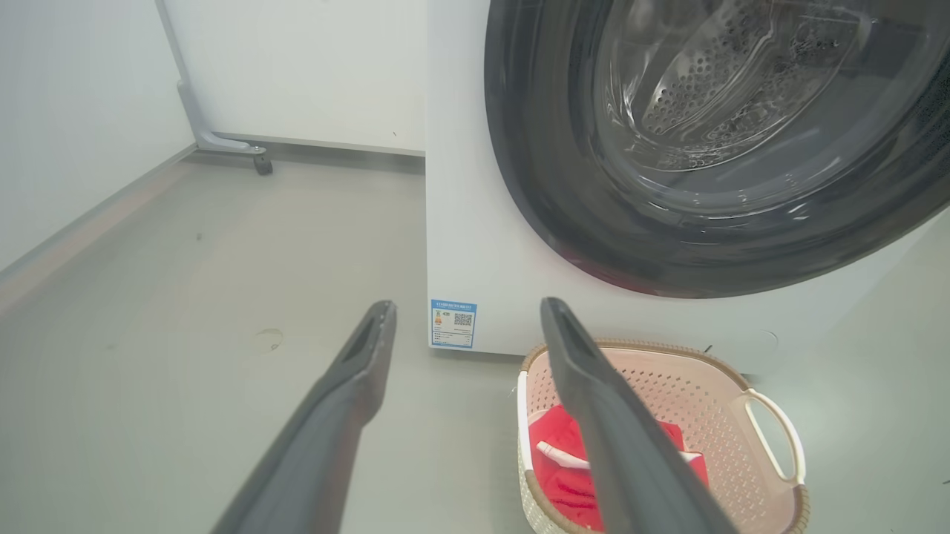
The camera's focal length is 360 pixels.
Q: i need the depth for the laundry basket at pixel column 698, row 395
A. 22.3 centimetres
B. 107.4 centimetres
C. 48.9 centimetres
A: C
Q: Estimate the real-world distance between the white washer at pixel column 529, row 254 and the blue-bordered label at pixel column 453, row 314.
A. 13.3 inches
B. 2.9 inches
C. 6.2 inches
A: C
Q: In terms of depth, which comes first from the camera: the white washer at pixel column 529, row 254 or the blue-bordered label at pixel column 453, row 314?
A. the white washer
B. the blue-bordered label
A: A
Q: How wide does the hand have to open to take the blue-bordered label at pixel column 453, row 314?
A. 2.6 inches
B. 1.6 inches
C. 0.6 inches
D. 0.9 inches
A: A
